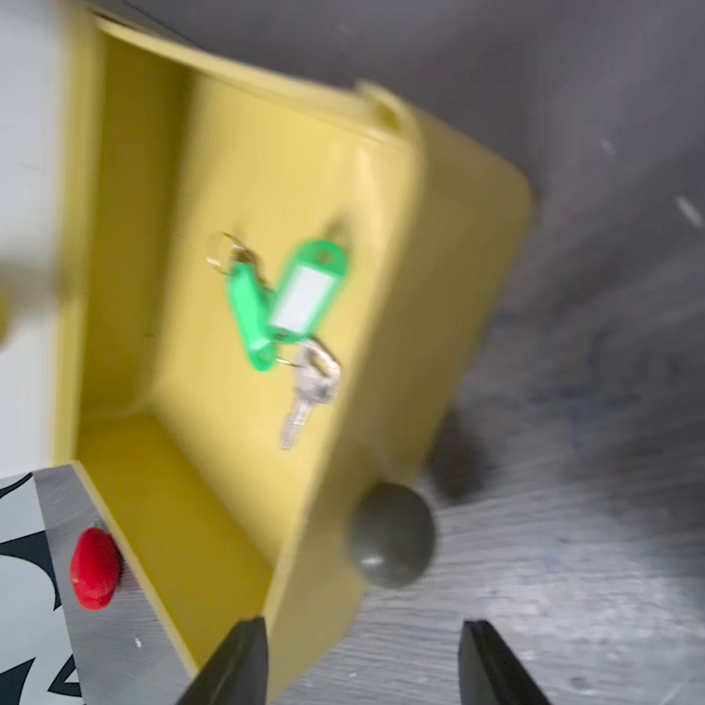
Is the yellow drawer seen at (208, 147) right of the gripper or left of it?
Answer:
left
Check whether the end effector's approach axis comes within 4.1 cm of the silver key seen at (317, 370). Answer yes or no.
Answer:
Yes
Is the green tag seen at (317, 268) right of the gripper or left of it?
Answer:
left
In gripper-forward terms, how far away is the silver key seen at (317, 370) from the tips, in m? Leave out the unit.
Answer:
0.102
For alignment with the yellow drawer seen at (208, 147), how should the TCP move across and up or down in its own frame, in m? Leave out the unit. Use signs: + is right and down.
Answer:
(-0.079, -0.092)
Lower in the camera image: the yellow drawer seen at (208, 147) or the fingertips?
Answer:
The fingertips
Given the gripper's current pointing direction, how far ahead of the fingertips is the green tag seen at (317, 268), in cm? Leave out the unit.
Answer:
9.4
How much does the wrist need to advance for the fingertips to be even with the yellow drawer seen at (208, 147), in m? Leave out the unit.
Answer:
0.169
